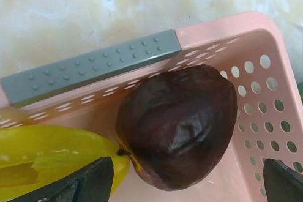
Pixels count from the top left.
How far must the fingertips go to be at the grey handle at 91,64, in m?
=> Approx. 0.073 meters
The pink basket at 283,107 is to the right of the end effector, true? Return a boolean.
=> True
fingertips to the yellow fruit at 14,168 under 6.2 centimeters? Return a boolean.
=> False
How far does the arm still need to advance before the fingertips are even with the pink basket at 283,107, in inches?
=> Approx. 1.6 inches
